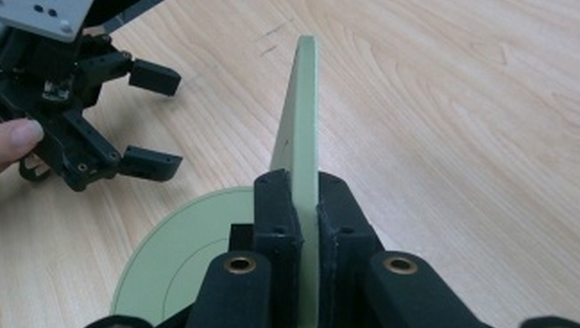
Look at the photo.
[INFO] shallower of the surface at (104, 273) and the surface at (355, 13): surface at (104, 273)
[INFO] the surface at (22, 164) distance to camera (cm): 29.4
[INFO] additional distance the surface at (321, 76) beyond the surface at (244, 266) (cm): 24.8
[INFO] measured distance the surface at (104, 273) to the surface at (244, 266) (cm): 23.6
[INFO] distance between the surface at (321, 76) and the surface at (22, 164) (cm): 25.0
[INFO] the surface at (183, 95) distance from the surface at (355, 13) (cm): 17.0
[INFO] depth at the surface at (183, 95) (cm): 34.6
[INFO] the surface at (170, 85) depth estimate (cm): 32.9
